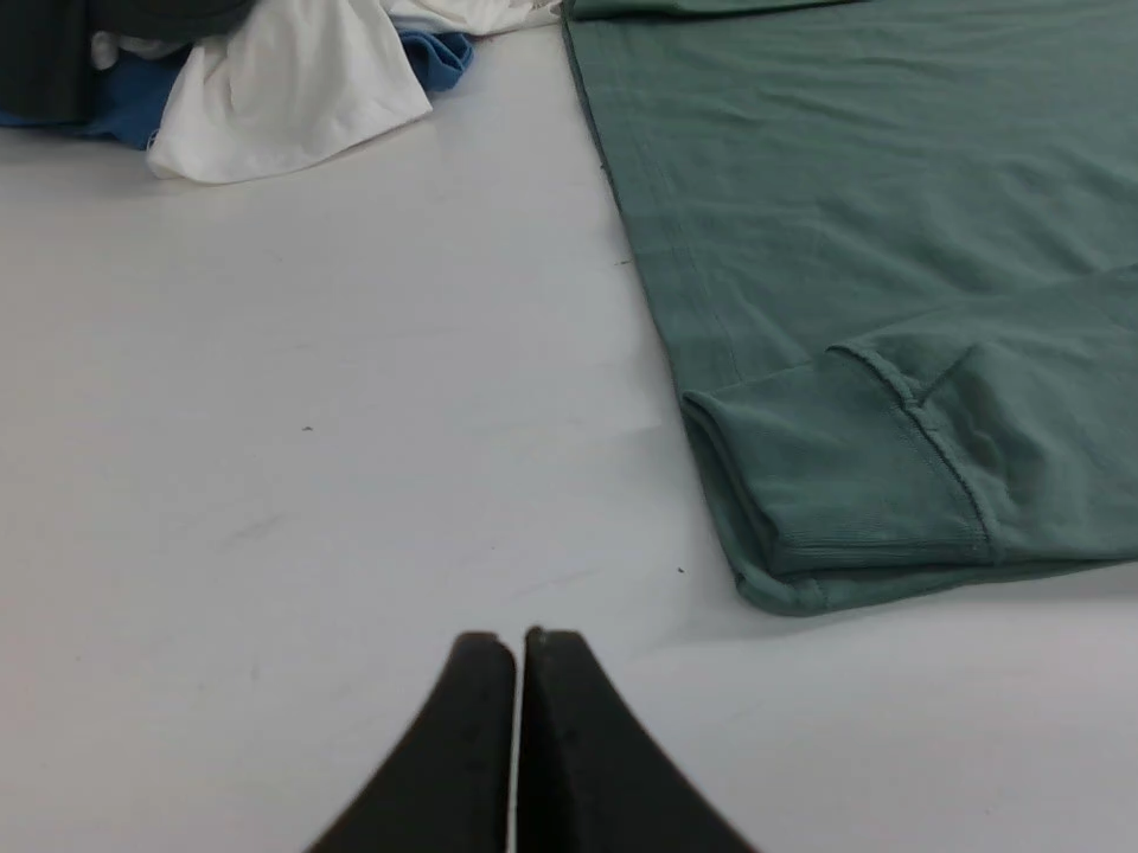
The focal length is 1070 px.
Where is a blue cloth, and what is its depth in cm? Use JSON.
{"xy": [440, 55], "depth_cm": 55.7}
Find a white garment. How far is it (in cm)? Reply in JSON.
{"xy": [293, 87], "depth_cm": 53.6}
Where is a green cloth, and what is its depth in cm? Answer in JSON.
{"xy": [931, 179], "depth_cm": 43.3}
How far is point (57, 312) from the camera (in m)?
0.457
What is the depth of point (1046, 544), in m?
0.271
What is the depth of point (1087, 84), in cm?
47.7
